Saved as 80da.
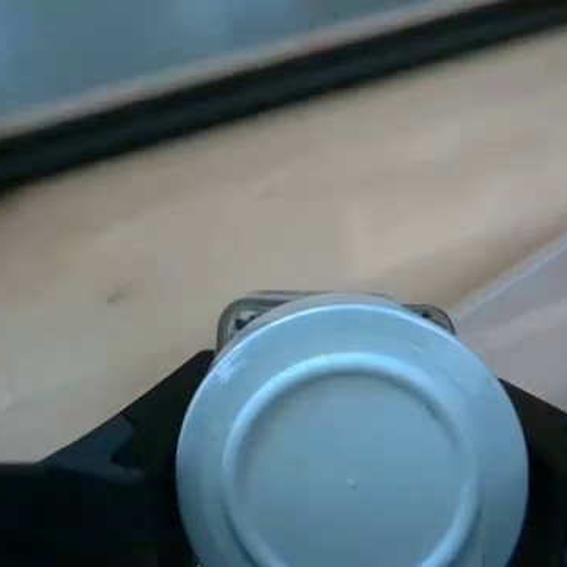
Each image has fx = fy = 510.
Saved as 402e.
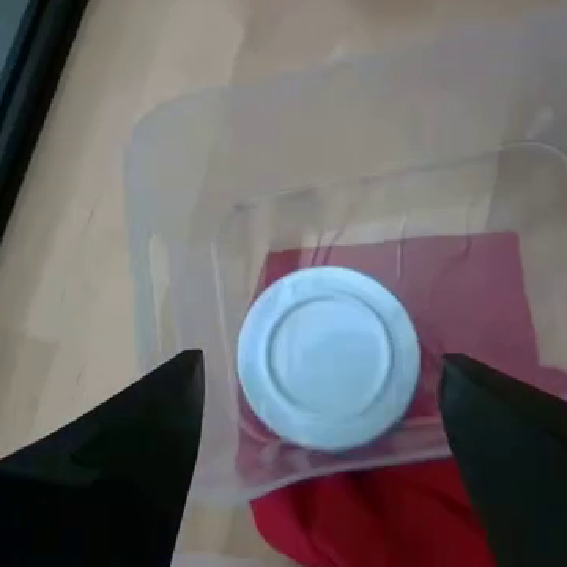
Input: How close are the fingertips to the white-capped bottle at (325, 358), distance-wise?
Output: 0.016 m
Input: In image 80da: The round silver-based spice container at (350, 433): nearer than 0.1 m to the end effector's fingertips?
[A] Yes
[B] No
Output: A
